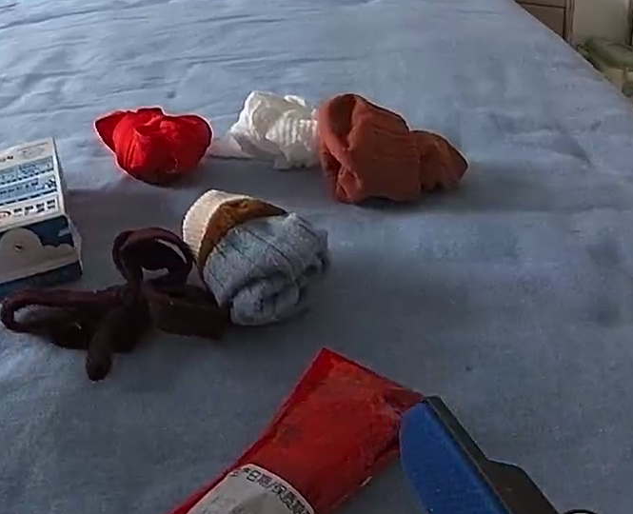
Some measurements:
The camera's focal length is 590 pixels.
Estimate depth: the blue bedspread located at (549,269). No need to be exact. approx. 28 centimetres
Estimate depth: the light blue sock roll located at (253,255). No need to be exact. approx. 22 centimetres
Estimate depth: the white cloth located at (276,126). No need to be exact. approx. 34 centimetres
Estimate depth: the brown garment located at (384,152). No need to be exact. approx. 31 centimetres
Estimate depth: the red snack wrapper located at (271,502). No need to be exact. approx. 14 centimetres
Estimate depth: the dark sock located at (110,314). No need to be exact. approx. 22 centimetres
